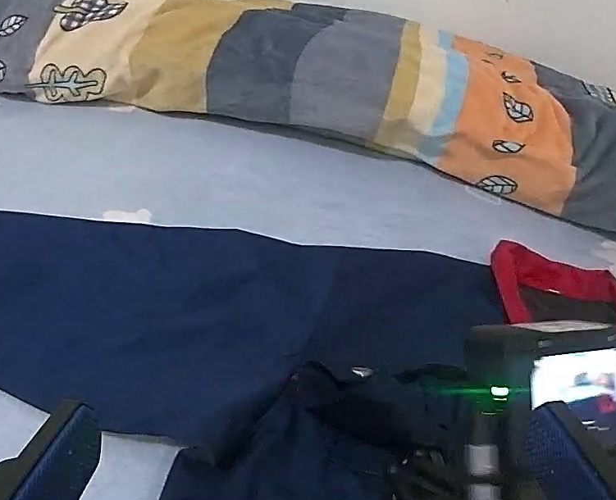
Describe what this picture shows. A dark navy garment with red trim lies on a light blue sheet in front of a long multicoloured patchwork cushion, with gripper fingers at the bottom corners and a dark device with a lit screen and a green light at the lower right.
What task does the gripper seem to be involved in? It seems to be handling or folding a dark blue garment laid out on a bed.
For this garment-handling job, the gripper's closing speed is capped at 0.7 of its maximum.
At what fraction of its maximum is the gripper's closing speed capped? 0.7 of maximum
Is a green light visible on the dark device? Yes, a green light is glowing on the dark device.
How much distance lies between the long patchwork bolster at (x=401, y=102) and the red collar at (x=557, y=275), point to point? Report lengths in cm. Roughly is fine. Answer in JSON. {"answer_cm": 27}
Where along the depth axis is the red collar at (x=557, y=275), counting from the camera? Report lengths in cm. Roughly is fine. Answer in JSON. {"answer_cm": 49}
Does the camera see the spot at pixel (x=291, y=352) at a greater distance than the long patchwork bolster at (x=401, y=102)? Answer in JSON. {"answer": false}
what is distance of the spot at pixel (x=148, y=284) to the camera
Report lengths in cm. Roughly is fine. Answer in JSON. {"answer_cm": 40}
